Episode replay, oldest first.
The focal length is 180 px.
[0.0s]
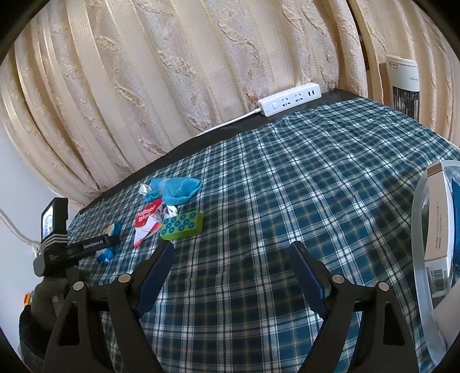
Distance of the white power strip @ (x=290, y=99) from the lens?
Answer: roughly 0.394 m
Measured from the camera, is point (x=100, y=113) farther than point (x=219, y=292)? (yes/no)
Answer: yes
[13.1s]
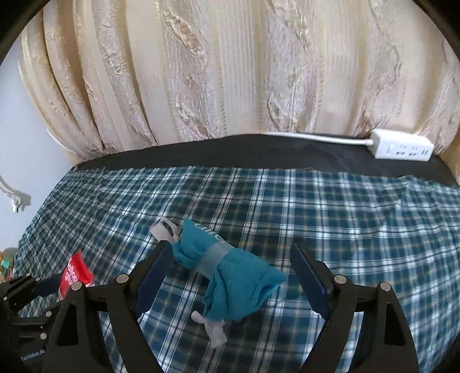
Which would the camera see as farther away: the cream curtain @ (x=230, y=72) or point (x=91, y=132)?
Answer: point (x=91, y=132)
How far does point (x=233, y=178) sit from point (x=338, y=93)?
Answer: roughly 0.220 m
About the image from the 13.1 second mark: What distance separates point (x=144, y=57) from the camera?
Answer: roughly 0.213 m
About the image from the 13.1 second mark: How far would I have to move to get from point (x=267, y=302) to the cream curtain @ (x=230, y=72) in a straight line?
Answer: roughly 0.297 m
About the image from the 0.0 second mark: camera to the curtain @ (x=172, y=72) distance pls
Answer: roughly 0.337 m
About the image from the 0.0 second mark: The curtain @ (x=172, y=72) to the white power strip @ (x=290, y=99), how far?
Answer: roughly 0.306 m
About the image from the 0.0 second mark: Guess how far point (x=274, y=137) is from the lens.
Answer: roughly 0.316 m
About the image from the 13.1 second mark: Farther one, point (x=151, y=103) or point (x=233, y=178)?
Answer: point (x=151, y=103)
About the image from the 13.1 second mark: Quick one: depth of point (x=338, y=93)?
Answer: roughly 0.208 m
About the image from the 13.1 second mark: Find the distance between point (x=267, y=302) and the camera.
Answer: roughly 0.125 m
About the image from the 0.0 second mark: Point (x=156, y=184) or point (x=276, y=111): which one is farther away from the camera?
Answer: point (x=276, y=111)
